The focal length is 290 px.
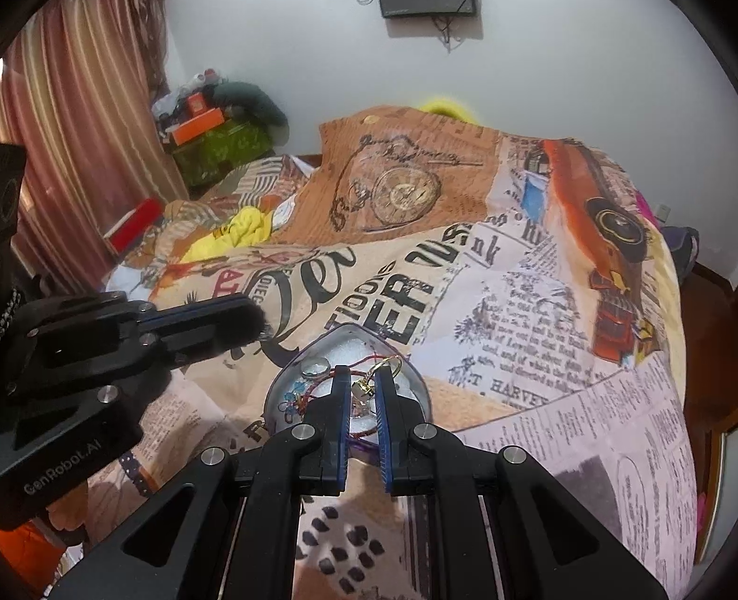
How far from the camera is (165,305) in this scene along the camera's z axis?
0.306 m

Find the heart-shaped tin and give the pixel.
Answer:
(416, 393)

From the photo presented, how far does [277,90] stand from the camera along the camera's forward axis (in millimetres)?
1253

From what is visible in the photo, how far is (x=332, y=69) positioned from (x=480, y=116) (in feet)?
2.428

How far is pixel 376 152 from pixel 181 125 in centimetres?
122.2

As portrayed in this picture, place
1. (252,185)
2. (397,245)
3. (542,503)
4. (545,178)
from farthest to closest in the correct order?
1. (252,185)
2. (545,178)
3. (397,245)
4. (542,503)

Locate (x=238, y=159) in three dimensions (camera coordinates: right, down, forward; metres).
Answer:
(-0.702, -0.772, 1.339)

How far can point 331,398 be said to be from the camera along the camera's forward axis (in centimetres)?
9.5

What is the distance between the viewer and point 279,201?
2.753 ft

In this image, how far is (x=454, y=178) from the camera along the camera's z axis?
455mm

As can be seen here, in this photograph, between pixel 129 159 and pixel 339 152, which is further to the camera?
pixel 129 159

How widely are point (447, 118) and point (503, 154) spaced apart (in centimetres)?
17.8

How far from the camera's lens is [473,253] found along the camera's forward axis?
0.291m

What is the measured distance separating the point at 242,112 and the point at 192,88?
0.354 metres

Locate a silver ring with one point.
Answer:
(315, 367)

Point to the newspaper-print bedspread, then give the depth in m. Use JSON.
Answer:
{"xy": [531, 294], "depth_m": 0.237}

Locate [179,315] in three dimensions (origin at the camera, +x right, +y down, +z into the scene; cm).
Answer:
(-7.0, 0.6, 9.1)

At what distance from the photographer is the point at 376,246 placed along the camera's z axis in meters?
0.336

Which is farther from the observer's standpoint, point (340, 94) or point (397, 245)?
point (340, 94)

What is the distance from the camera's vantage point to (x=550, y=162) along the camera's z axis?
1.638 ft
